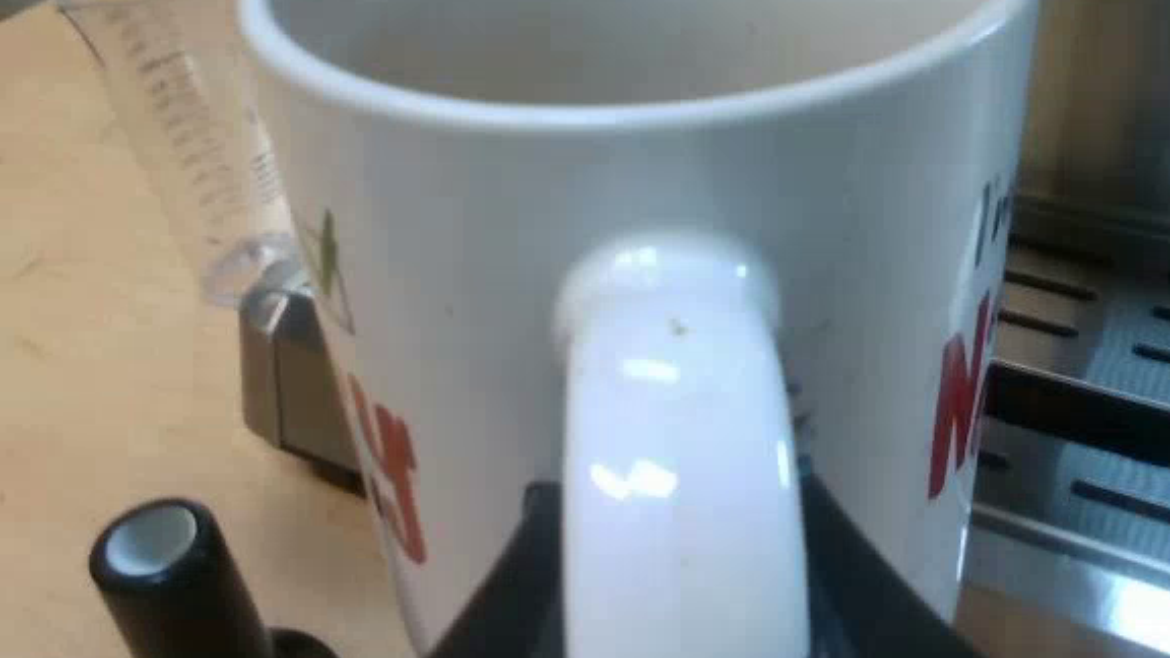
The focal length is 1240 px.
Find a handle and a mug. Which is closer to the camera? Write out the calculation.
Handle: pixel (685, 616), depth ≈ 8.2 cm
Mug: pixel (559, 84), depth ≈ 18.1 cm
Depths: 8.2 < 18.1
Closer: handle
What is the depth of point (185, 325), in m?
0.42
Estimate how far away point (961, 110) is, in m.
0.12
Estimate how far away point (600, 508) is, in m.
0.09
